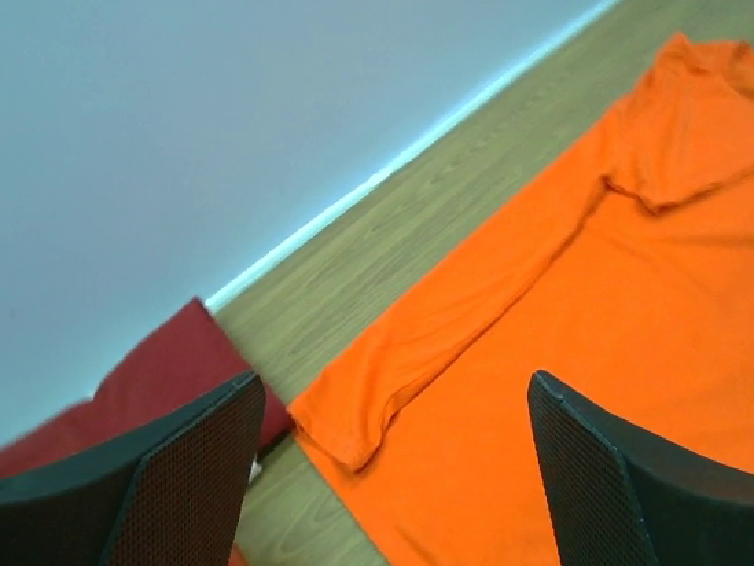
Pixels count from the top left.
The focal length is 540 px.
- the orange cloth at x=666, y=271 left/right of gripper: right
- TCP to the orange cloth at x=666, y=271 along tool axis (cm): 23.4
